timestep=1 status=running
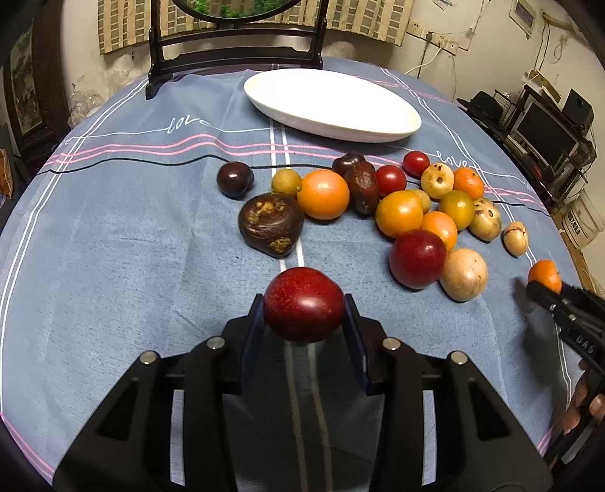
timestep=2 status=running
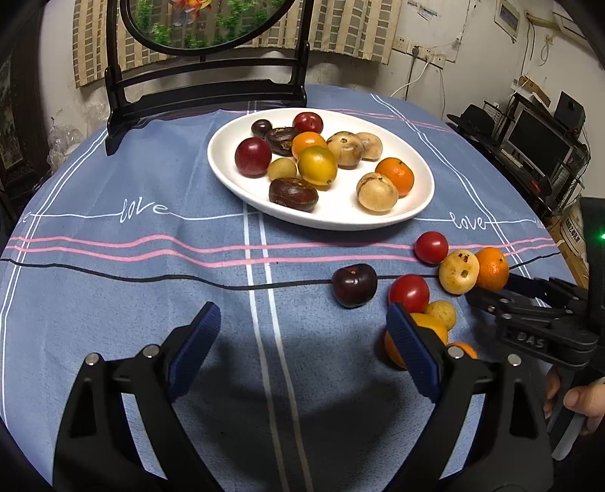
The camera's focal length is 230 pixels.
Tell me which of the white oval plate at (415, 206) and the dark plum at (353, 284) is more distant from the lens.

white oval plate

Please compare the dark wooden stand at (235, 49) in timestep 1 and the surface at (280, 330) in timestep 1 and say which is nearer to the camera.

surface at (280, 330) in timestep 1

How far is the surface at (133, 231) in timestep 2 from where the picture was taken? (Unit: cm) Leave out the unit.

16.7

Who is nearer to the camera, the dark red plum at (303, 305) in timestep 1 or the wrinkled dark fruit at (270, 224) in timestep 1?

dark red plum

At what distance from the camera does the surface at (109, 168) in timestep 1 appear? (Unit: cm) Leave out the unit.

17.9

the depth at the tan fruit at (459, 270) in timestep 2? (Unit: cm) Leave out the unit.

15.5

